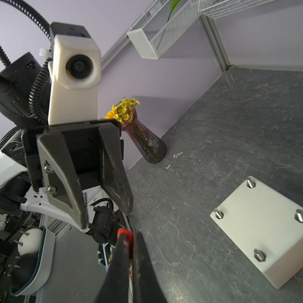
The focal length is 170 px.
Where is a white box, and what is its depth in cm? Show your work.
Location: (265, 231)
Edges: (242, 252), (295, 203)
Apparent size = sqrt((295 - 242)**2 + (252 - 203)**2) = 72 px
Real size ~ 10.8 cm
Distance = focal length * real size / apparent size = 170 * 10.8 / 72 = 25.5 cm
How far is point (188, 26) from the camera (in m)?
0.537
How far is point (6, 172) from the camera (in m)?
0.332
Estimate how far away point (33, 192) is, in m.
0.425
